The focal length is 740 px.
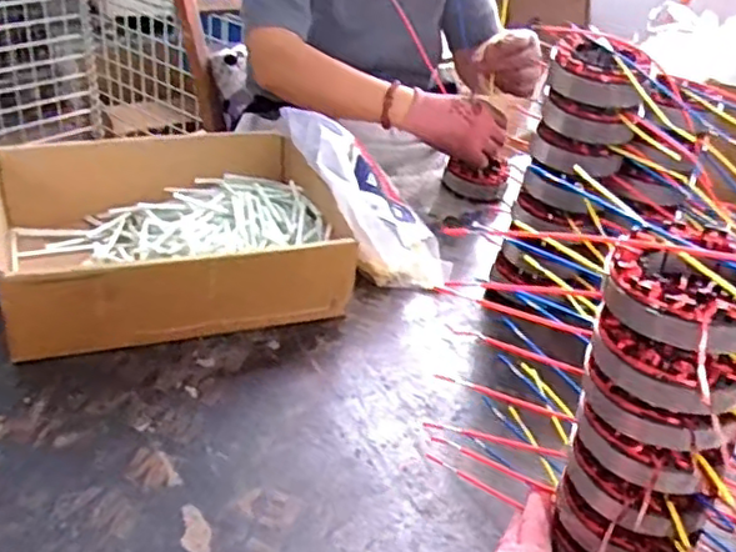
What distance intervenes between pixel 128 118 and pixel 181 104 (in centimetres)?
37.7

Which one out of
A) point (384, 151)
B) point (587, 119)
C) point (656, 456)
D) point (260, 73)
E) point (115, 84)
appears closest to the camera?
point (656, 456)

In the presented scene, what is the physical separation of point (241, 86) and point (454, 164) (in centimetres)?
54.6

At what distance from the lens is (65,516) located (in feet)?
1.706

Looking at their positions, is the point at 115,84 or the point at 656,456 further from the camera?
the point at 115,84

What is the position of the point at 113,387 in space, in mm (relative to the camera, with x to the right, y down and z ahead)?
(-217, 95, 631)

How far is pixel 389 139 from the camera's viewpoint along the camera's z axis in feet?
4.030

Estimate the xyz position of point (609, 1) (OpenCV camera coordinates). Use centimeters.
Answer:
(66.4, -75.6, 206.1)

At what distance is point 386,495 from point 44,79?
1.844m

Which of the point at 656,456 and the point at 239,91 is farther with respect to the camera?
the point at 239,91

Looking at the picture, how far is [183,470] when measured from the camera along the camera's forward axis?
1.865 feet

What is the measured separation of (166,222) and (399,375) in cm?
31.1

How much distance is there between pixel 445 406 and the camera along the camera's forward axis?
66.2 cm

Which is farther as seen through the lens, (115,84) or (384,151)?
(115,84)

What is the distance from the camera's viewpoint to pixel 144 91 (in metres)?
1.901

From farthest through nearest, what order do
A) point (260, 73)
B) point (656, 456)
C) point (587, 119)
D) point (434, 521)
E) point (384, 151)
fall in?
point (384, 151) → point (260, 73) → point (587, 119) → point (434, 521) → point (656, 456)

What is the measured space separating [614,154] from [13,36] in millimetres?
1721

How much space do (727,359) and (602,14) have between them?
6.363 ft

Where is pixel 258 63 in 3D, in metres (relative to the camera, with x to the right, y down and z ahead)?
(-0.160, -0.310, 1.080)

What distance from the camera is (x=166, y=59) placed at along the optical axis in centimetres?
178.9

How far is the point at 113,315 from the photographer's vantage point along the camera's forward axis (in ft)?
2.111

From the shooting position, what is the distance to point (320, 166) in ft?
2.545

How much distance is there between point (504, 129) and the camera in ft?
3.096
